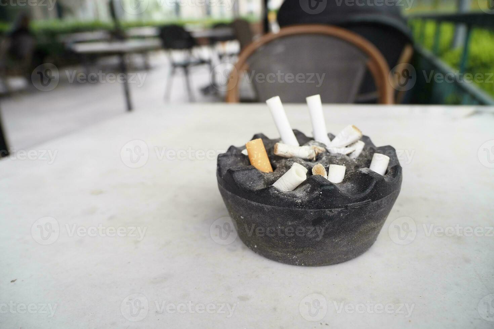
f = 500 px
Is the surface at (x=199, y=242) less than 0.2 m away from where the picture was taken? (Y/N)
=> N.
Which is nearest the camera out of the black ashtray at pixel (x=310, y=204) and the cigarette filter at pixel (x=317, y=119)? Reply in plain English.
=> The black ashtray is nearer the lens.
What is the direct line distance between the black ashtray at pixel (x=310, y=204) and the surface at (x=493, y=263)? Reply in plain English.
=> Estimated: 0.140 m.
